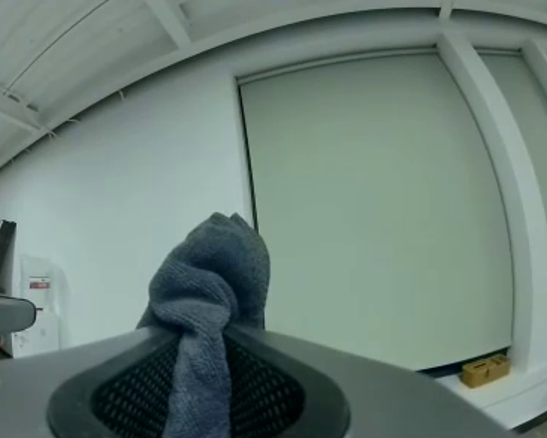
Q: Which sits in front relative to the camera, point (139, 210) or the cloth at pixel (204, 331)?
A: The cloth at pixel (204, 331) is nearer.
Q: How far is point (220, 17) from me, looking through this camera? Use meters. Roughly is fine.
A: That's 1.15m.
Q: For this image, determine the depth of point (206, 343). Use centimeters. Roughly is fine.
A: 9cm from the camera.
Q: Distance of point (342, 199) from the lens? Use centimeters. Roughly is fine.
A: Approximately 127cm.
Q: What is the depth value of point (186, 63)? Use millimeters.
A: Close to 1370mm.
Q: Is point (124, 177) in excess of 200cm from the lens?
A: Nope
